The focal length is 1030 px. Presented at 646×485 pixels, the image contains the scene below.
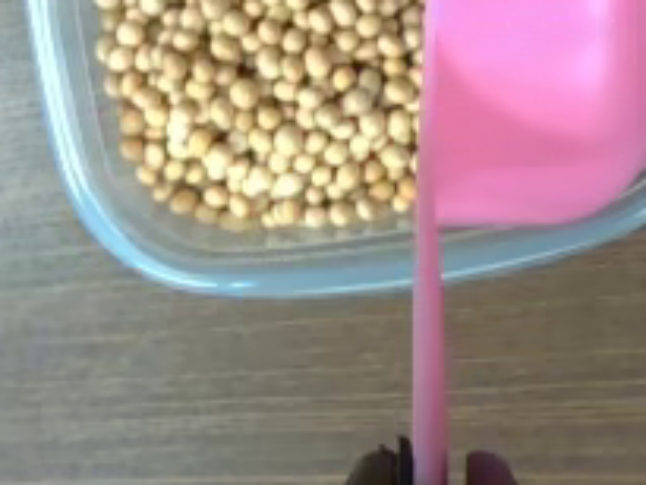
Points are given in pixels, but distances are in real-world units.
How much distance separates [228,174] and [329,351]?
0.280ft

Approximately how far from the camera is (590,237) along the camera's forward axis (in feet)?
0.744

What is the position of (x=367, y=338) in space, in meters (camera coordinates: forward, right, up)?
(0.319, 0.014, -0.029)

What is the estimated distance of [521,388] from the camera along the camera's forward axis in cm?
31.1

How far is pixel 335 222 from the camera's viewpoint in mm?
258

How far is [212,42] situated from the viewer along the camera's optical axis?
24.7 cm

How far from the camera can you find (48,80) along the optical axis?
24.9 centimetres

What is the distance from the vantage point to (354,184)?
0.835 ft

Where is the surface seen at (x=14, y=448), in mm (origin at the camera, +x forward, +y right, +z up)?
(353, -99, -66)

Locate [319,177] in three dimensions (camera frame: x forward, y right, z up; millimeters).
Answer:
(254, 0, 16)

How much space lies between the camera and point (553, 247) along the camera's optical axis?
0.230 meters

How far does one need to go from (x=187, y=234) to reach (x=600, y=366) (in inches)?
5.18

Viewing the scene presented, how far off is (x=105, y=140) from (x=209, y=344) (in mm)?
96

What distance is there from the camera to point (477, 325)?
0.311 metres

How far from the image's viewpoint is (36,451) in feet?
1.154
